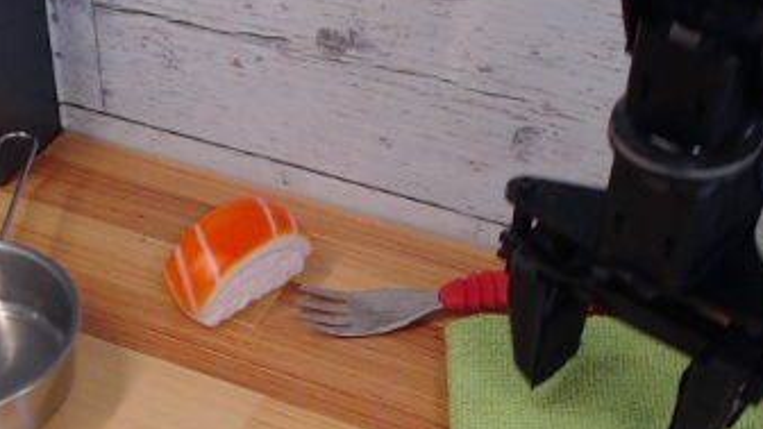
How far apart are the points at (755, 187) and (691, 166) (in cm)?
4.6
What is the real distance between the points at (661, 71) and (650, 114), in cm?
1.4
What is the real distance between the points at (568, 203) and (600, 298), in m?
0.031
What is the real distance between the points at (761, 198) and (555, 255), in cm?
6.3
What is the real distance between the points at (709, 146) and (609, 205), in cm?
4.1
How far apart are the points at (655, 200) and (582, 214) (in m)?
0.039
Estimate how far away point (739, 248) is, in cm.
40.4
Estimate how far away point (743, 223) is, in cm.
40.5
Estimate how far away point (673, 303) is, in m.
0.416
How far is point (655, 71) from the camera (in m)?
0.355
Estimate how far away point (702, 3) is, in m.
0.350
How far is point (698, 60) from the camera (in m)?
0.344
